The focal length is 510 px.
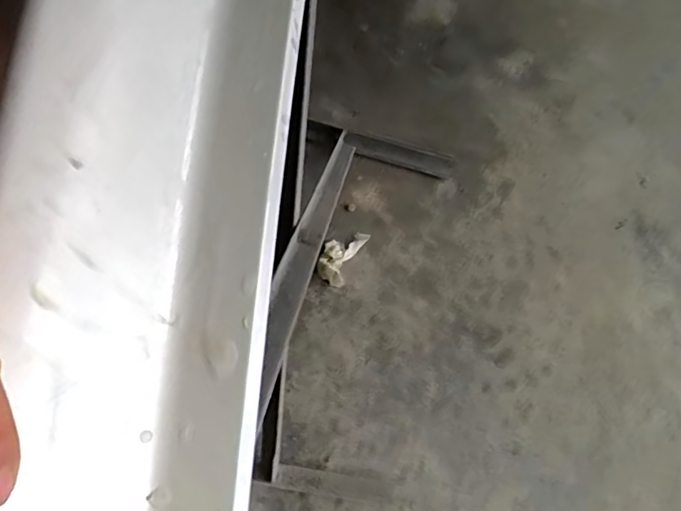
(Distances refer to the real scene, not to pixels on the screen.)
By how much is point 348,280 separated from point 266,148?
113.9 centimetres

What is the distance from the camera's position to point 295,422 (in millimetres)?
1239

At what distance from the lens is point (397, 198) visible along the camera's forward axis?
1.407 meters

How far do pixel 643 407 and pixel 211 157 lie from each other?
136.8 cm

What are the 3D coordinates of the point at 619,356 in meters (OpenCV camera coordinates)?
(0.689, 0.250, 1.270)

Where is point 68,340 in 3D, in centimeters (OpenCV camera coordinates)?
(-9.5, 3.0, 18.0)

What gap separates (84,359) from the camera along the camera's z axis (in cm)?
18.4

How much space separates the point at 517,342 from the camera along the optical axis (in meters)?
1.280

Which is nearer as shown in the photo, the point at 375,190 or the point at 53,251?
the point at 53,251

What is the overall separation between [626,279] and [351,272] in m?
0.706

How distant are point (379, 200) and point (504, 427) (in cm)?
65.5

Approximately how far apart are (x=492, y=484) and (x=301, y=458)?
1.502 feet

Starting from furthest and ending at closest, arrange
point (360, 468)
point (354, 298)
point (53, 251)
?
point (354, 298) → point (360, 468) → point (53, 251)

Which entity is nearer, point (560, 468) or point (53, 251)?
point (53, 251)

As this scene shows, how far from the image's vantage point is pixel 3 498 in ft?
0.513

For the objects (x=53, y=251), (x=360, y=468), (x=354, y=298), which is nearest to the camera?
(x=53, y=251)

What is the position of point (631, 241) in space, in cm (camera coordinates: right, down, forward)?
(75.7, -3.6, 133.6)

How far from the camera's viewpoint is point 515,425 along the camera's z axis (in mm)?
1245

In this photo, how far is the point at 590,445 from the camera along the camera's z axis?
124.5 cm

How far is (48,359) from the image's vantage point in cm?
17.4

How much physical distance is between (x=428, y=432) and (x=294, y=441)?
1.061 feet

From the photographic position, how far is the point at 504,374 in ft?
4.142
